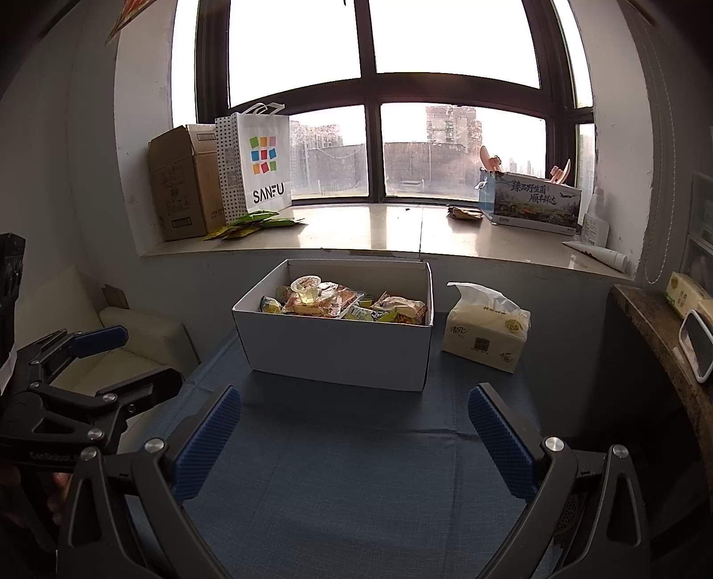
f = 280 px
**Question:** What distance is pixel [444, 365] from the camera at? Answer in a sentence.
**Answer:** Pixel [444, 365] appears at a camera distance of 16.8 in.

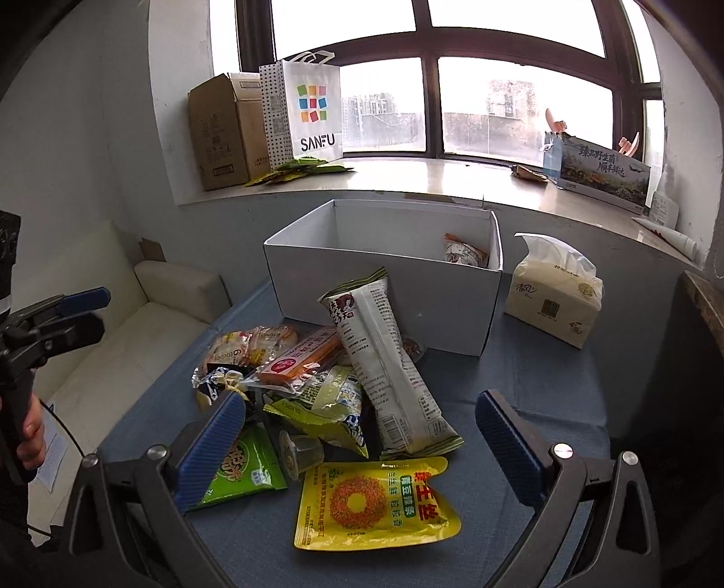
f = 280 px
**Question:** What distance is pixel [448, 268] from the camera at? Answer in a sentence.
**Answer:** Pixel [448, 268] appears at a camera distance of 10.4 in.

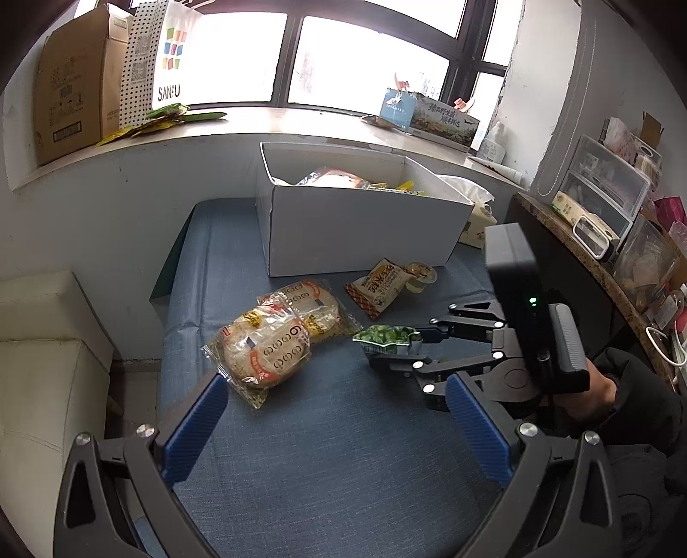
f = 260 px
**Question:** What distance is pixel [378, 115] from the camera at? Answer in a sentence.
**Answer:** Pixel [378, 115] appears at a camera distance of 34.3 in.

